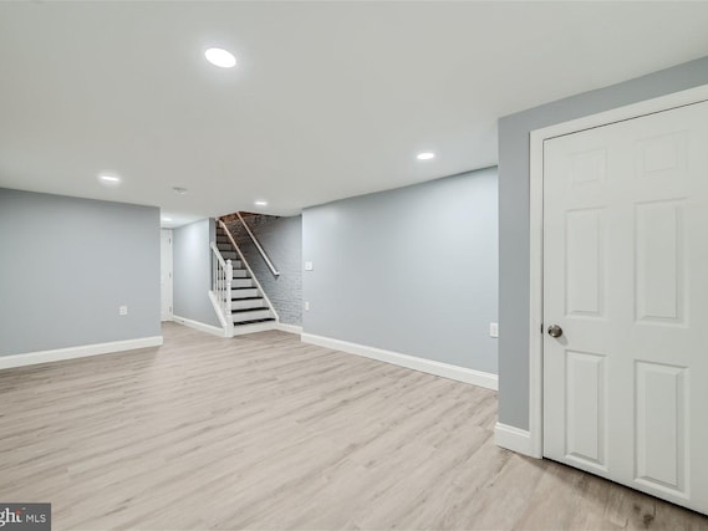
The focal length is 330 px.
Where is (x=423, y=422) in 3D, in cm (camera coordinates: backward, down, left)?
(-262, 127, -57)

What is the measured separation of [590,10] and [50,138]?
363cm

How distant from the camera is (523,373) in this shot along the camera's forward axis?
2.16m

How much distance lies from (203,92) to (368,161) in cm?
160

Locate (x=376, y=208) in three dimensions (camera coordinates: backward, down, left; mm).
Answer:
(-4450, -783, -313)

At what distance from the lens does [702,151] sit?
1.59 meters

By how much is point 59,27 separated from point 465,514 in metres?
2.95

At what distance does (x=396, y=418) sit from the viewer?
8.82 ft

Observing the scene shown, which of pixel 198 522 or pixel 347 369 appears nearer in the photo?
pixel 198 522

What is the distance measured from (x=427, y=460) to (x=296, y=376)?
6.67ft

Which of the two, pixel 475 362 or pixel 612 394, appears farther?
pixel 475 362

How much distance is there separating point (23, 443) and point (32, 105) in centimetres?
230

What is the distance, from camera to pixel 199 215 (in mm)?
6243

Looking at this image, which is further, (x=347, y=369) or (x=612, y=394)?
(x=347, y=369)

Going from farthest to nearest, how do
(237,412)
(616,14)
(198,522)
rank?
(237,412)
(198,522)
(616,14)

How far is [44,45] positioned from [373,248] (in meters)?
3.48

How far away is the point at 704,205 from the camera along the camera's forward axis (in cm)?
158

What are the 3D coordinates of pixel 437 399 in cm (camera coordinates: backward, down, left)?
(-305, 127, -79)

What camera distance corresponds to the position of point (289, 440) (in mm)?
2351

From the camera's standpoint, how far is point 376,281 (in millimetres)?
4450

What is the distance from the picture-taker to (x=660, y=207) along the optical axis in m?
1.69

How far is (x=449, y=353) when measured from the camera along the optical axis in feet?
12.0

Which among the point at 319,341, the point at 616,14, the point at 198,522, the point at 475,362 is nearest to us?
the point at 616,14
